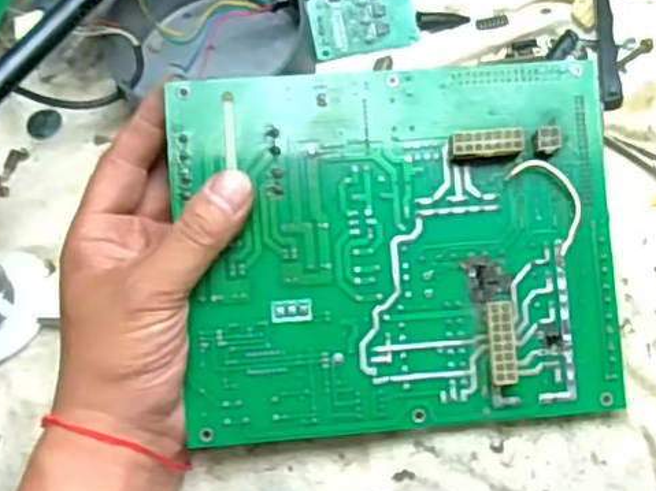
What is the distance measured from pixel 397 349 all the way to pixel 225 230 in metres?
0.090

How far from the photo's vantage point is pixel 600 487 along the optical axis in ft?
1.144

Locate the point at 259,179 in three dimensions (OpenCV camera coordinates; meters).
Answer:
(-0.029, -0.028, 0.354)

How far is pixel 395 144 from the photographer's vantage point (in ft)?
1.159

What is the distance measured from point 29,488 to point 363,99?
20.9cm

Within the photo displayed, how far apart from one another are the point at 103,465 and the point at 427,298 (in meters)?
0.149

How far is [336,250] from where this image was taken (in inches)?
13.82

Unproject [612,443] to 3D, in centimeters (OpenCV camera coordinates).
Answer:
(12.8, 8.9, 34.7)

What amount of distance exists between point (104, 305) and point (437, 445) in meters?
0.154

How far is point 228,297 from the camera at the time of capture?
35.0cm

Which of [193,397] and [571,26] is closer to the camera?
[193,397]

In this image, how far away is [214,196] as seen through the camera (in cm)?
33.9

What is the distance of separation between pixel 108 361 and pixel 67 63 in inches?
8.52

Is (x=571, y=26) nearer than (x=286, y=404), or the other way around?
(x=286, y=404)

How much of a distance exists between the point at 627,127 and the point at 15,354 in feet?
1.066

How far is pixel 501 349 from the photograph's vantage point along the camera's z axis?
33.6cm

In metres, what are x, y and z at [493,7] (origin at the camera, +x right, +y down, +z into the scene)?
(0.096, -0.138, 0.458)

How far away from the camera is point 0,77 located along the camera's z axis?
37.8 cm

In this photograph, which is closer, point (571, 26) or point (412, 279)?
point (412, 279)

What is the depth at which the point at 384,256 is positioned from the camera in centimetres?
35.0

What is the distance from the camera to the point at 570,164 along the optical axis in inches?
13.77
